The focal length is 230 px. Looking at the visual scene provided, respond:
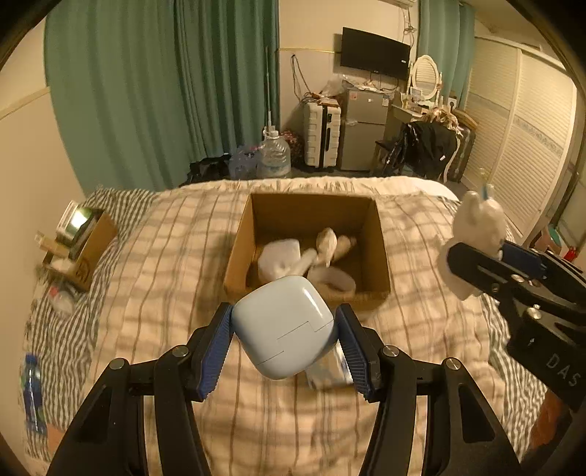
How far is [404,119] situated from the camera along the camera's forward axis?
1.628 meters

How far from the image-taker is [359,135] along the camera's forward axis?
68.37 inches

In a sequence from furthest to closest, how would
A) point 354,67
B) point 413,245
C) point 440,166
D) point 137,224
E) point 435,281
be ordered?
point 354,67 > point 440,166 > point 137,224 > point 413,245 > point 435,281

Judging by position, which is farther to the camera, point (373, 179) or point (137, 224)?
point (373, 179)

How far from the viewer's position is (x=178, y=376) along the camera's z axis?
6.1 cm

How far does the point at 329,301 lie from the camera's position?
268mm

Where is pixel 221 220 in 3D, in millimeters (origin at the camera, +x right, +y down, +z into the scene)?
(-134, -64, 464)

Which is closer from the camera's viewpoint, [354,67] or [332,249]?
[332,249]

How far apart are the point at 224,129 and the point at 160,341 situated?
7.341 feet

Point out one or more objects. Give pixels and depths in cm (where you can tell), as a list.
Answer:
- pale blue rounded case (284, 326): 10.3 cm
- silvery packet (326, 374): 25.9 cm
- bear (473, 234): 8.9 cm
- blue bottle (33, 392)
- open cardboard box (234, 264): 31.7 cm

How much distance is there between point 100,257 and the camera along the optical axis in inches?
16.94

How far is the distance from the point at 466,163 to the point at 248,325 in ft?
9.737

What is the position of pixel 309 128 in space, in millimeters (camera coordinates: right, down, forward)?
(206, -1012, 1667)

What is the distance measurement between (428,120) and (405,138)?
257mm

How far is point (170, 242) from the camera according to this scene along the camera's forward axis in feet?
1.403

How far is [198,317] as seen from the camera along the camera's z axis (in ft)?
1.107

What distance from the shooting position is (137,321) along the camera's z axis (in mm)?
296

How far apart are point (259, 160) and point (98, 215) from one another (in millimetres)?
1419
